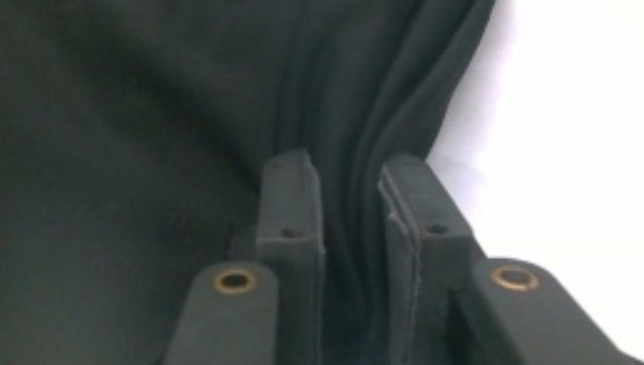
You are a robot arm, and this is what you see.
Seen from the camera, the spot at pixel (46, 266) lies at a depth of 15.2 cm.
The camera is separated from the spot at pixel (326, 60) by 15.9 cm.
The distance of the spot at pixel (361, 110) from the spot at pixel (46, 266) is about 10.0 cm.
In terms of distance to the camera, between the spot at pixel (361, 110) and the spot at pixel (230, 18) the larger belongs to the spot at pixel (230, 18).
